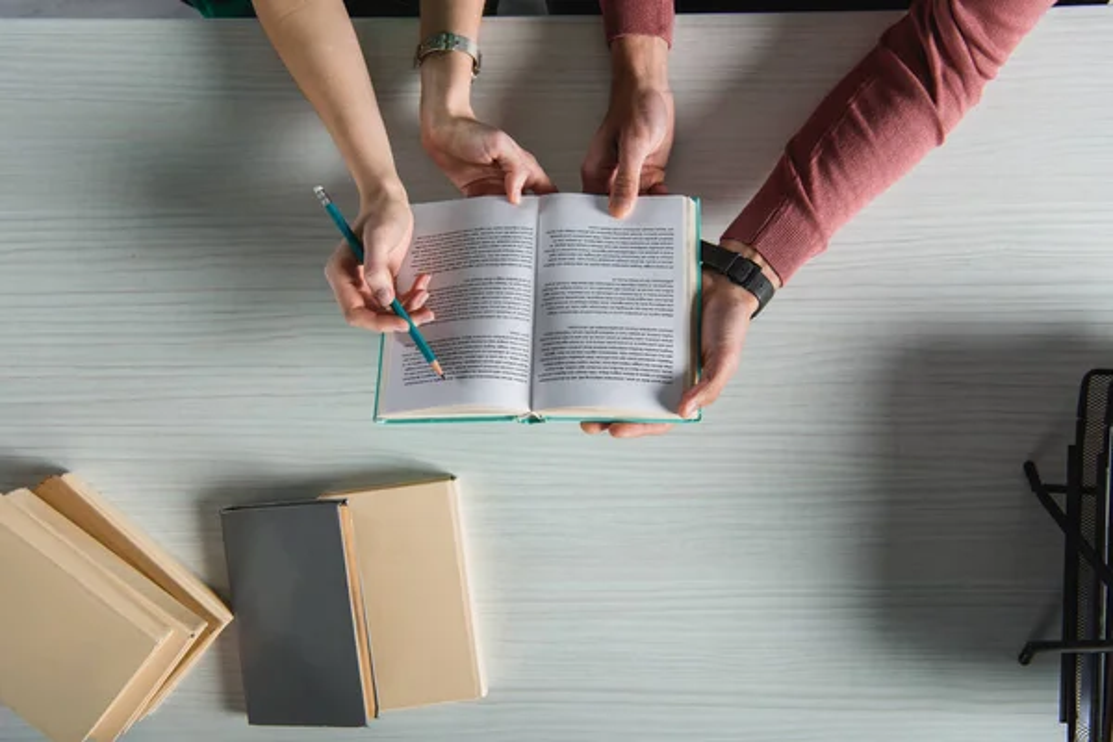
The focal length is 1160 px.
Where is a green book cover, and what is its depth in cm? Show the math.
Location: (561, 292)
Opposite edges: (383, 336), (698, 284)
Size in the image = sqrt((698 - 383)^2 + (336 - 284)^2) = 319 px
Physical size: about 26.4 cm
Depth = focal length * physical size / size in the image = 1160 * 26.4 / 319 = 96.0 cm
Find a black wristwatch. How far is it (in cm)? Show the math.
Location: (739, 271)
Opposite edges: (700, 243), (772, 297)
Size in the image = sqrt((772 - 700)^2 + (297 - 243)^2) = 90 px
Physical size: about 7.8 cm
Depth = focal length * physical size / size in the image = 1160 * 7.8 / 90 = 100.5 cm
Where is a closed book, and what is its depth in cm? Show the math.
Location: (140, 561)
Opposite edges: (62, 475), (210, 644)
Size in the image = sqrt((210 - 62)^2 + (644 - 475)^2) = 225 px
Physical size: about 20.0 cm
Depth = focal length * physical size / size in the image = 1160 * 20.0 / 225 = 103.1 cm
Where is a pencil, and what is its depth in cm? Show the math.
Location: (360, 258)
Opposite edges: (316, 188), (444, 377)
Size in the image = sqrt((444 - 316)^2 + (377 - 188)^2) = 228 px
Physical size: about 19.3 cm
Depth = focal length * physical size / size in the image = 1160 * 19.3 / 228 = 98.2 cm
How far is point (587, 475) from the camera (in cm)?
102.5
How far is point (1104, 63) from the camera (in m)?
1.037
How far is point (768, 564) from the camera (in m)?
1.011
